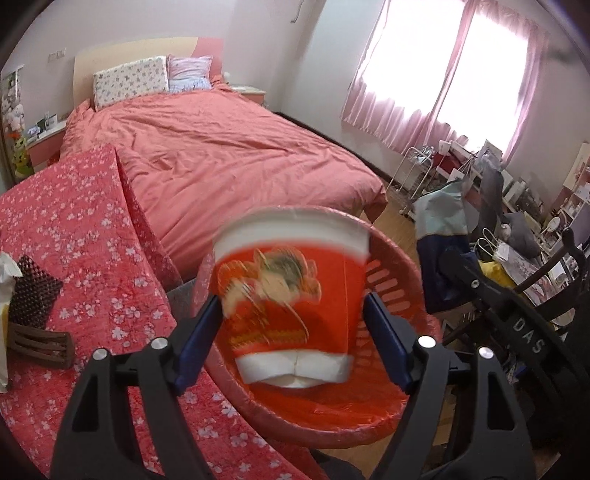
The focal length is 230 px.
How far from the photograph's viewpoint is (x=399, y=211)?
1860 mm

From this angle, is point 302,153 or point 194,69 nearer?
point 302,153

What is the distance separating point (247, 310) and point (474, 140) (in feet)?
7.364

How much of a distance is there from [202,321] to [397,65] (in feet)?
8.150

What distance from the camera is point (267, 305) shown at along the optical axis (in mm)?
89

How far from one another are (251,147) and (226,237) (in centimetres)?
94.8

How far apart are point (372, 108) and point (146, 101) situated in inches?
80.80

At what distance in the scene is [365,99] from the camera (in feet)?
6.314

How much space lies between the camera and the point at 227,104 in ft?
4.425

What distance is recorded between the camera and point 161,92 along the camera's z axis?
1.321m

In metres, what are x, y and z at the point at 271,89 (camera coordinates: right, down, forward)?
(-0.281, -1.964, 2.448)

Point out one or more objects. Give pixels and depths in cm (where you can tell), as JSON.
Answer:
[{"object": "red plastic basket", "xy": [398, 258], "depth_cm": 27.9}, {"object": "white tissue", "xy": [7, 266]}, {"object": "red floral cloth", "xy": [92, 240]}, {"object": "wrapper", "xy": [440, 214], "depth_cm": 14.3}]

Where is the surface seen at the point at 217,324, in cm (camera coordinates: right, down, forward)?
(-3.7, 4.0, 10.0)

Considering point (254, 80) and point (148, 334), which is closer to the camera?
point (148, 334)

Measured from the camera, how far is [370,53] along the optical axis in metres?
1.620

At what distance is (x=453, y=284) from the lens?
121 mm

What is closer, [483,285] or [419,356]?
[419,356]

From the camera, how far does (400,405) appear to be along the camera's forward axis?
6.06 inches
